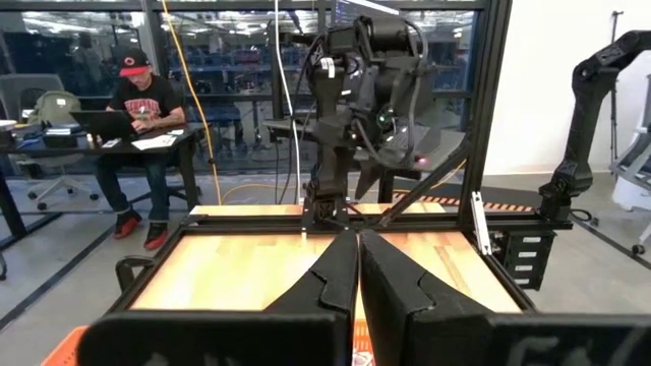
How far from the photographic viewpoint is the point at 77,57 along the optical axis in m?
3.242

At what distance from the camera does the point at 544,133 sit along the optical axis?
10.879ft

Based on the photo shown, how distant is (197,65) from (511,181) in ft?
11.169

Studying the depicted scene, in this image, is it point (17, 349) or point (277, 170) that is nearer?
point (17, 349)

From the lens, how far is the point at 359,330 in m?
0.510

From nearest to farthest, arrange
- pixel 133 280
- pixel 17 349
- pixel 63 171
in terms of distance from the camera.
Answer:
pixel 133 280
pixel 17 349
pixel 63 171

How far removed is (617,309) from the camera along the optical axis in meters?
1.715

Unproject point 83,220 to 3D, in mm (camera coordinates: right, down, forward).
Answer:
(-1992, 273, 2657)

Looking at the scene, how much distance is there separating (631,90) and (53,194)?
17.972 feet

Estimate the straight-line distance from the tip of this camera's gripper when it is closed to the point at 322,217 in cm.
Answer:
68.7

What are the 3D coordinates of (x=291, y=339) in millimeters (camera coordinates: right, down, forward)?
(-4, 16, 35)

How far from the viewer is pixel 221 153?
3.626 meters

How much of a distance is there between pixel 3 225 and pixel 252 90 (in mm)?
2337

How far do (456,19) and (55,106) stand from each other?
3.713 metres

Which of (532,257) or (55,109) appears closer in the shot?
(532,257)

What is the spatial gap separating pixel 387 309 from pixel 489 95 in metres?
0.695

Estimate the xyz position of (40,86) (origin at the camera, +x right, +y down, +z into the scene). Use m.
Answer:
(-2.616, -0.906, 2.958)

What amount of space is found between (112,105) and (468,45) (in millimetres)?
3288

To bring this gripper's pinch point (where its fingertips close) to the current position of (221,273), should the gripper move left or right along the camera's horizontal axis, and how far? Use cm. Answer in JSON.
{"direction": "left", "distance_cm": 22.7}

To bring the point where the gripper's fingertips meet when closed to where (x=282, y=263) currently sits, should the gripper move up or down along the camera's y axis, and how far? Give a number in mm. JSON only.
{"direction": "down", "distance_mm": 144}

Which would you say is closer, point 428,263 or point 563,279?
point 428,263

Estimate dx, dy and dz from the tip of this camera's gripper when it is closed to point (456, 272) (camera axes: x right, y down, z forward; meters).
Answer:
(0.244, 0.153, 0.544)

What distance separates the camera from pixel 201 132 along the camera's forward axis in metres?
2.278

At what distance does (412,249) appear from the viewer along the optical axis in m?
0.732

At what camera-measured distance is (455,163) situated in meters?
0.729

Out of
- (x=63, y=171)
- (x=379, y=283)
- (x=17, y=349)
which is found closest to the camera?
(x=379, y=283)

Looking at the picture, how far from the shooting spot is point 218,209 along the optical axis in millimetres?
927
